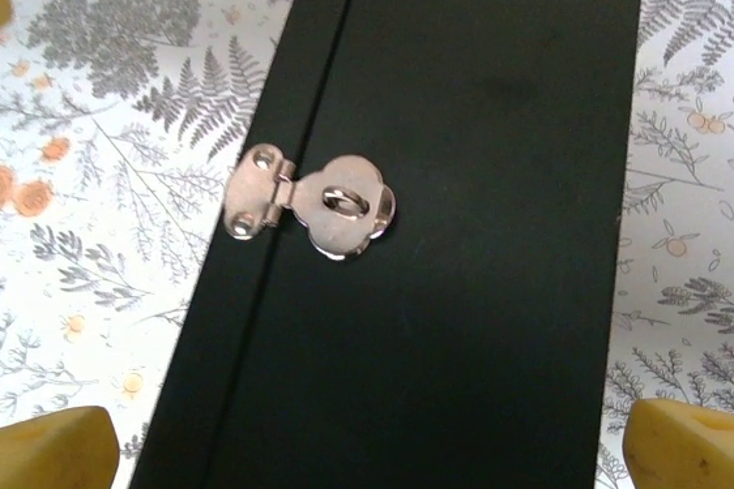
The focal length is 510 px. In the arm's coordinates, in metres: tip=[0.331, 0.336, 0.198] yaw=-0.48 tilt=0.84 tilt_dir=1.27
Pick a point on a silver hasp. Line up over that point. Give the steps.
Silver hasp: at (315, 200)
Where the gripper would land: (378, 427)
Offset right in the picture ≈ -0.012 m
Offset up in the picture ≈ 0.047 m
Picture right, in the arm's axes = (cos(yaw), sin(yaw)) = (cos(-0.48), sin(-0.48)) = (0.887, -0.462)
Picture up, in the arm's axes = (-sin(yaw), cos(yaw)) = (0.462, 0.887)
Move = offset right · picture right + offset up · picture up = -0.012 · (0.887, -0.462) + 0.047 · (0.462, 0.887) = (0.011, 0.047) m
New position = tip + move = (0.331, 0.336) + (0.011, 0.047) = (0.342, 0.383) m
Length of the move = √(0.011² + 0.047²) = 0.048 m
Lined up before the move (within 0.02 m)? 0.048 ≥ 0.02, so no
